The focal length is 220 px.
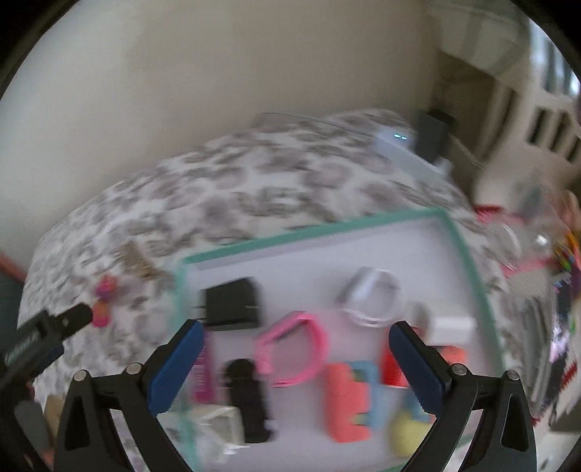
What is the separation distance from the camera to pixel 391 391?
15.3 centimetres

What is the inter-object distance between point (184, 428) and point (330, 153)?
381 millimetres

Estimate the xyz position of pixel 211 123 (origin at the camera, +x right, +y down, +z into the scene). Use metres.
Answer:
(-0.171, -0.271, 0.376)

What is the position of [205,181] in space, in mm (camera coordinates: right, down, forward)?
(-138, -115, 315)

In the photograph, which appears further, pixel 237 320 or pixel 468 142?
pixel 468 142

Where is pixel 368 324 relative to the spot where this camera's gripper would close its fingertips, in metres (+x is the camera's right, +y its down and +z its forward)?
(0.056, 0.017, 0.034)

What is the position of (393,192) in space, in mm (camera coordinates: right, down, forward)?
(124, -79, 255)

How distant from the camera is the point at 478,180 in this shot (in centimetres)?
22.1

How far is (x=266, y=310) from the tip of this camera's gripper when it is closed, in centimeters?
8.3

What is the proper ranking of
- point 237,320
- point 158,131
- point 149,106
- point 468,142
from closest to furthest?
point 237,320 → point 468,142 → point 149,106 → point 158,131

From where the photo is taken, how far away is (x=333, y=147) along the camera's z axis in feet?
1.022

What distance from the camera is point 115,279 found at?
0.256 m

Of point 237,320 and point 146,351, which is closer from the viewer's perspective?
point 237,320

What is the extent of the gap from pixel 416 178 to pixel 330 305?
8.42 inches

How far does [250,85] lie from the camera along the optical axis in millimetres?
326

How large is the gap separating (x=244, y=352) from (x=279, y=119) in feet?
1.315

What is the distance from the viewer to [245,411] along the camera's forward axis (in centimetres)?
14.0

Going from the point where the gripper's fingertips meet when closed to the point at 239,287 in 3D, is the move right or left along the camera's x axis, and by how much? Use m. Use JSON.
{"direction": "left", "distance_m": 0.049}

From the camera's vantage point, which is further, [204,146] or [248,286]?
[204,146]

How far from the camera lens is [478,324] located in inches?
6.23

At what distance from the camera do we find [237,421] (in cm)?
13.3

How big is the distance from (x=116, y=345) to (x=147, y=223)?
0.629ft

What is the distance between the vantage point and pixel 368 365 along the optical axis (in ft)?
0.503

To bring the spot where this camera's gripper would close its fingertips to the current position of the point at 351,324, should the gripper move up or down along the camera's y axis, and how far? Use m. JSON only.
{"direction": "down", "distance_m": 0.025}

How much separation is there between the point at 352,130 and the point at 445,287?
288 mm

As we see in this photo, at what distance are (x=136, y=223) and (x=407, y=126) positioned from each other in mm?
512

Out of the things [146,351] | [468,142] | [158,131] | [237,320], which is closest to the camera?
[237,320]
